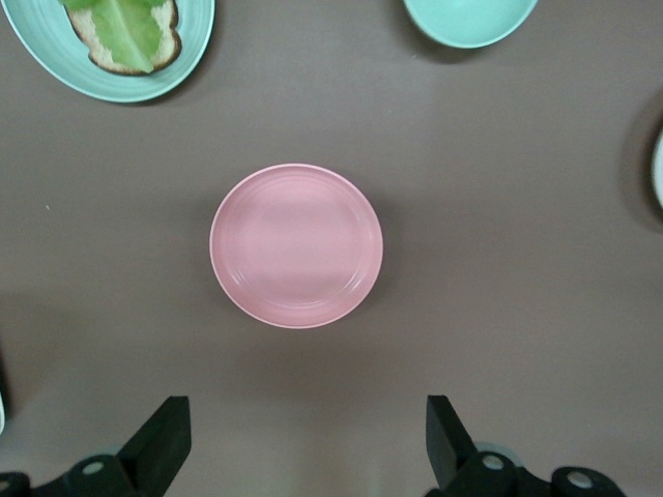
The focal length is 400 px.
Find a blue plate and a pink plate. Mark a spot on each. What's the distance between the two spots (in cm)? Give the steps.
Blue plate: at (39, 21), depth ≈ 39.9 cm
Pink plate: at (295, 237), depth ≈ 48.3 cm
Difference across the image ≈ 32.6 cm
Depth difference = 48.3 − 39.9 = 8.4 cm
Total distance = √(difference across the image² + depth difference²) = √(32.6² + 8.4²) = 33.7 cm
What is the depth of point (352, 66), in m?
0.43
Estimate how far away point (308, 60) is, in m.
0.43
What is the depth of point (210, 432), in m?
0.56
